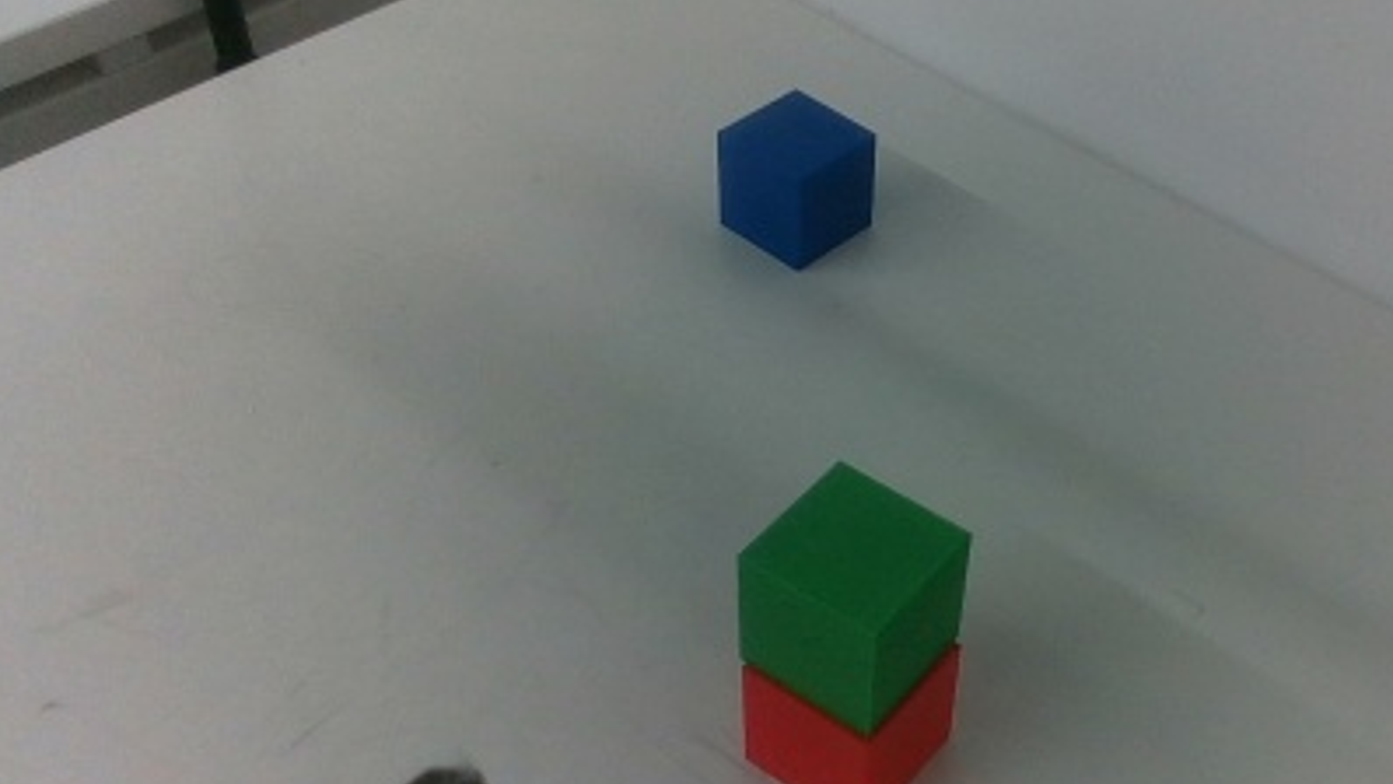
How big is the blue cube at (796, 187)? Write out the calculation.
Physical size: about 7.9 cm
Edges: (796, 92), (796, 267)
Size in pixels = 267 - 92 = 175 px
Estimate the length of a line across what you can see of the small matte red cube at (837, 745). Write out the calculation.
Physical size: about 6.6 cm
Edges: (747, 754), (945, 735)
Size in pixels = sqrt((945 - 747)^2 + (754 - 735)^2) = 199 px
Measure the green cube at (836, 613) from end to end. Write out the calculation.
Physical size: about 6.6 cm
Edges: (791, 686), (906, 503)
Size in pixels = sqrt((906 - 791)^2 + (686 - 503)^2) = 216 px
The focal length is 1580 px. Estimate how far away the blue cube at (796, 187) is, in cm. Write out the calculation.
Depth = focal length * physical size / size in pixels = 1580 * 7.9 / 175 = 71.3 cm
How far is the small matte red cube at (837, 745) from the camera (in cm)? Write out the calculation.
Depth = focal length * physical size / size in pixels = 1580 * 6.6 / 199 = 52.4 cm
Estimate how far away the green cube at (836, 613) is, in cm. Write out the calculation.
Depth = focal length * physical size / size in pixels = 1580 * 6.6 / 216 = 48.3 cm
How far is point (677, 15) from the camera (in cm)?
85.7
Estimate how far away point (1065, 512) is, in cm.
61.6
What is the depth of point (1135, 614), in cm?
58.2
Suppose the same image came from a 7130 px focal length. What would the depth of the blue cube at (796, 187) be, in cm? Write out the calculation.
Depth = focal length * physical size / size in pixels = 7130 * 7.9 / 175 = 321.9 cm
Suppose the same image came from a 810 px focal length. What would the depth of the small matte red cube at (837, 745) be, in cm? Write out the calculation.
Depth = focal length * physical size / size in pixels = 810 * 6.6 / 199 = 26.9 cm
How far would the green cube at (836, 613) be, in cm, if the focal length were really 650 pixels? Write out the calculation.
Depth = focal length * physical size / size in pixels = 650 * 6.6 / 216 = 19.9 cm
